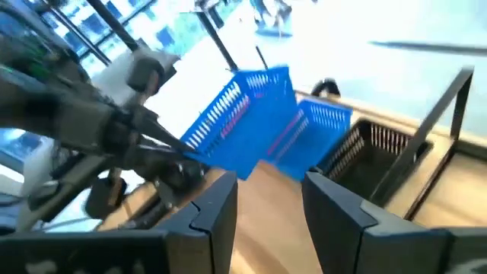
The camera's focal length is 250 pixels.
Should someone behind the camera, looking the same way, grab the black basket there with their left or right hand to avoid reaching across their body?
right

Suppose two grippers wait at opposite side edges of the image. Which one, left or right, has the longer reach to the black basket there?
left

